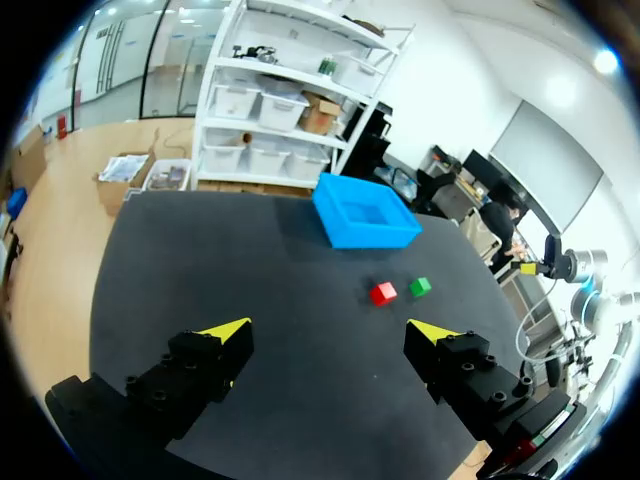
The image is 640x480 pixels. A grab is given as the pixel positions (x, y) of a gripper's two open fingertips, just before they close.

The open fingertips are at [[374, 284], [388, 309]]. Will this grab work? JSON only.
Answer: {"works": true}

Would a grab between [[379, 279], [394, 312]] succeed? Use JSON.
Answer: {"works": true}

